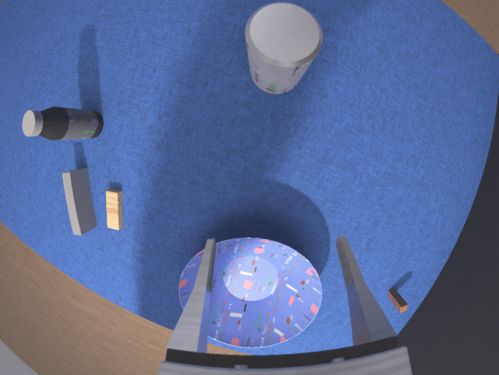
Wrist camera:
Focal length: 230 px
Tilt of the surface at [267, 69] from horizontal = 90°
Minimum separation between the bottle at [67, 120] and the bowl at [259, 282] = 22.7 centimetres
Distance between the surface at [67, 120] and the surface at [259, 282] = 34.9 centimetres
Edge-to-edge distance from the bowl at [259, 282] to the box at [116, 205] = 13.1 centimetres
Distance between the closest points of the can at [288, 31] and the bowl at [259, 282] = 16.9 centimetres
